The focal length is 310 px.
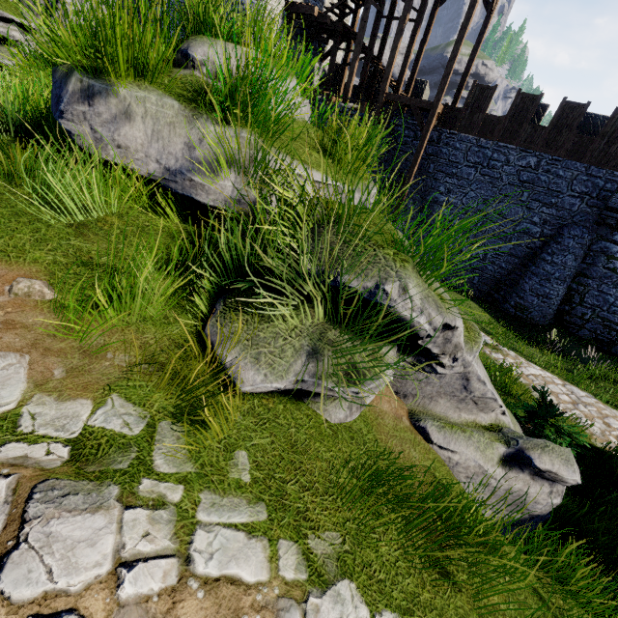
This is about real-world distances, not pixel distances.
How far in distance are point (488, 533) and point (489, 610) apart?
48 cm

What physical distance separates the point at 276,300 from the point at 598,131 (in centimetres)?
2284

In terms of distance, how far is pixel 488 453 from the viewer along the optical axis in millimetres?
3398

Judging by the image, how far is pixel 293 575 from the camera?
1438 millimetres

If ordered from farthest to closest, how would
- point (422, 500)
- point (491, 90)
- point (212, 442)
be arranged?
point (491, 90), point (422, 500), point (212, 442)

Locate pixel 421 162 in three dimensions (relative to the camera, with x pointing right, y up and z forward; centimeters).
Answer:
(650, 846, 1786)

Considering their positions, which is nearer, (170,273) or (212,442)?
(212,442)

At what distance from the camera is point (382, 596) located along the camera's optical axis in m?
1.62

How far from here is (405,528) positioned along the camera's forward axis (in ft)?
6.93

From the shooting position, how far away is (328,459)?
2.25m

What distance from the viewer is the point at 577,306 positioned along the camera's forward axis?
1647 centimetres

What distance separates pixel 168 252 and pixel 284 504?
226cm

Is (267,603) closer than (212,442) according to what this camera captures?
Yes

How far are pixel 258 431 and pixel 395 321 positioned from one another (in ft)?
4.17

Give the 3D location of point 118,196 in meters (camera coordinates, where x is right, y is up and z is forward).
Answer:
(-1.80, 1.06, 2.91)

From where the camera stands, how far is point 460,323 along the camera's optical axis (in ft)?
8.46

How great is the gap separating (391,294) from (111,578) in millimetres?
1981

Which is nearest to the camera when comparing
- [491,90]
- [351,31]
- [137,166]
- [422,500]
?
[422,500]

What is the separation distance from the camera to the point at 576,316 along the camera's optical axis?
16656 millimetres

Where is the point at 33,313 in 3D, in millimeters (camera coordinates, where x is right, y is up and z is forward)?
(-1686, -27, 1890)

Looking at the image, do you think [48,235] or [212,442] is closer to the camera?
[212,442]

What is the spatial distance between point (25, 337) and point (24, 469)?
2.75 feet

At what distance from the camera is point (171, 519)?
4.43 ft
